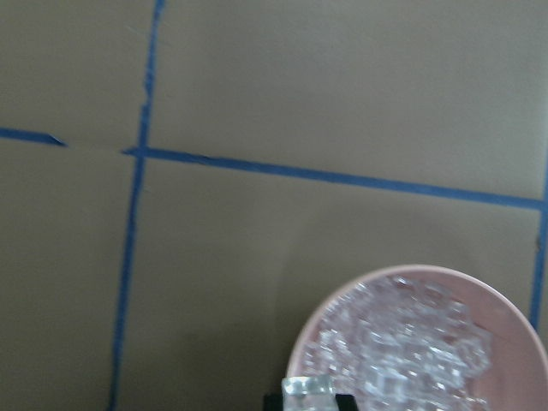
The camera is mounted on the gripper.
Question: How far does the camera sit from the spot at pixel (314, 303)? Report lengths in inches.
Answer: 15.4 inches

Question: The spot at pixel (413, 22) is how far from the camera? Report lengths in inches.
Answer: 15.4 inches

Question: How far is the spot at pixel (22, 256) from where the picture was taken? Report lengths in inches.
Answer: 15.4 inches

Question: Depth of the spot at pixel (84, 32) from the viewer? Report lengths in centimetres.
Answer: 39.1 centimetres

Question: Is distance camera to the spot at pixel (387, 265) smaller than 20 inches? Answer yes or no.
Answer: yes

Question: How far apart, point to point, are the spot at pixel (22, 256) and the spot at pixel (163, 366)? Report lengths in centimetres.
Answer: 17.7 centimetres

